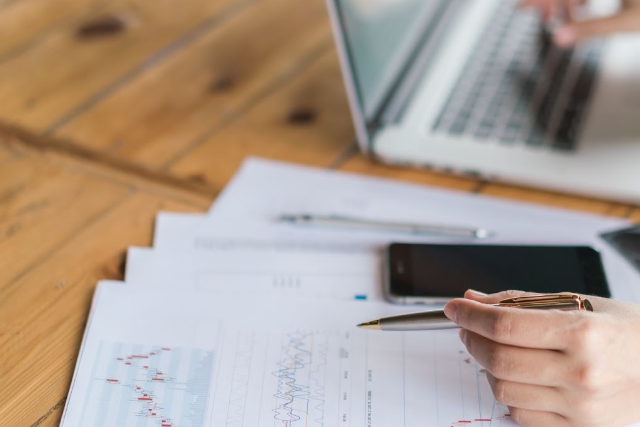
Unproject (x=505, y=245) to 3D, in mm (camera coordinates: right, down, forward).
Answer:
(162, 28, 822)

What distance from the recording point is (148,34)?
113 centimetres

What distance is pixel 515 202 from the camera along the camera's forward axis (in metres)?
0.89

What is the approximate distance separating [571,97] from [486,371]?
43 cm

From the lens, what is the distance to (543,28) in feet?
3.68

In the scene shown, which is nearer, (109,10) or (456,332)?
(456,332)

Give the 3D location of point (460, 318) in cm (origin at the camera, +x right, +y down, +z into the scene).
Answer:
(10, 7, 67)

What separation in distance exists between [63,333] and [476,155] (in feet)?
1.38

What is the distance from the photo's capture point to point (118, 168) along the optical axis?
0.94m

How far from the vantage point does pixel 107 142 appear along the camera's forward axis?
967 millimetres

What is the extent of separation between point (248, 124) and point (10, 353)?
0.37 metres

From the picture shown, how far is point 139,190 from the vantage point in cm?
91

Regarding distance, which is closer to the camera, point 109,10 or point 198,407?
point 198,407

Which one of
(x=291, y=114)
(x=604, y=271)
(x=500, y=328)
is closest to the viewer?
(x=500, y=328)

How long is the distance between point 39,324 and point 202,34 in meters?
0.49

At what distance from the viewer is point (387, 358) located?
725mm

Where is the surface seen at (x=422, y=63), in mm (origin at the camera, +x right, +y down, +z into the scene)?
(114, -166, 1044)

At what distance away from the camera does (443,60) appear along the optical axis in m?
1.06

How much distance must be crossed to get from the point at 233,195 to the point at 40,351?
0.24 metres

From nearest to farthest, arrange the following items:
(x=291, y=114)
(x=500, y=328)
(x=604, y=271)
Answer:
(x=500, y=328)
(x=604, y=271)
(x=291, y=114)

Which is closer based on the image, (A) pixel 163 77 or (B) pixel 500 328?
(B) pixel 500 328

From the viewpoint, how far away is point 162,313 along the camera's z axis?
76cm

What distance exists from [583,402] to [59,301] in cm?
42
